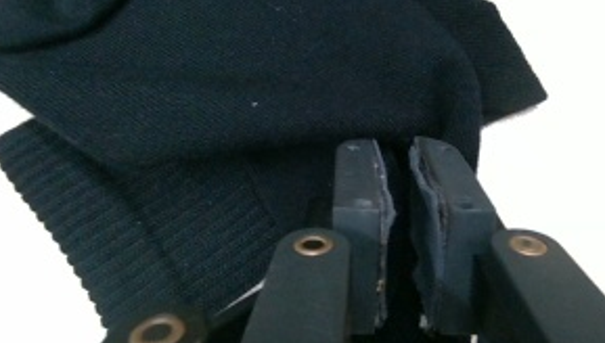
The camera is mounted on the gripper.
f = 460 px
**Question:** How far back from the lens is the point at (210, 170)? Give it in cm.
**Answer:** 10.5 cm

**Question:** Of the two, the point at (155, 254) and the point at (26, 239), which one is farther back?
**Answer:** the point at (26, 239)

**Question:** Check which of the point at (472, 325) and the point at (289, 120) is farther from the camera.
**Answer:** the point at (289, 120)

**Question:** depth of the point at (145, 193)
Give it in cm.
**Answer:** 10.4 cm

